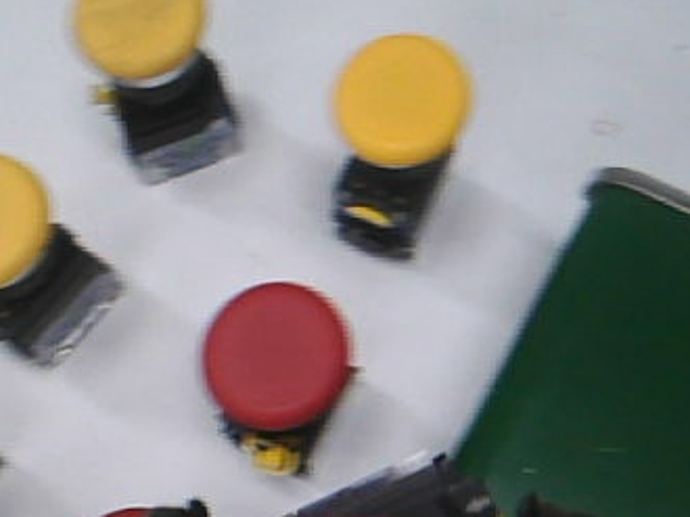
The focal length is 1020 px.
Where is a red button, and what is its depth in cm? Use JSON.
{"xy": [274, 348], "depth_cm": 25.6}
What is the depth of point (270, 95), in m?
0.358
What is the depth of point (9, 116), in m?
0.356
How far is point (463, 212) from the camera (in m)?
0.344
